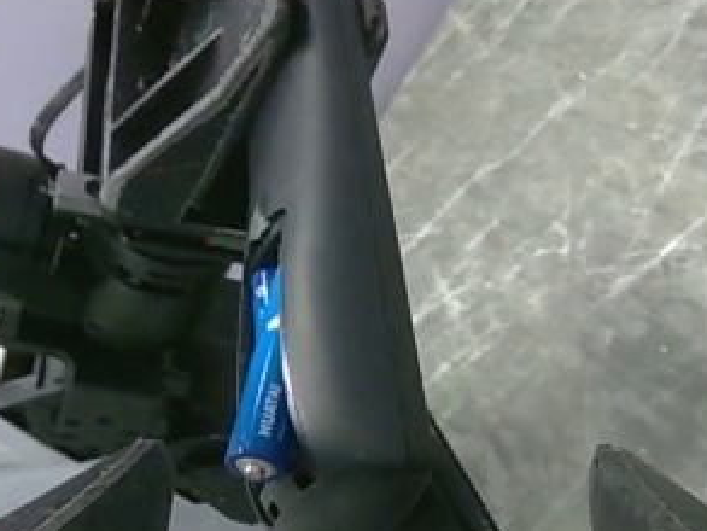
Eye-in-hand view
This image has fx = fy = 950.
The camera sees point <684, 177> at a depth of forty-three centimetres.
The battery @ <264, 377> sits seventeen centimetres from the camera.
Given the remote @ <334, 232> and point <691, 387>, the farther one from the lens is point <691, 387>.
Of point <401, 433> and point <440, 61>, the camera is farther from point <440, 61>.
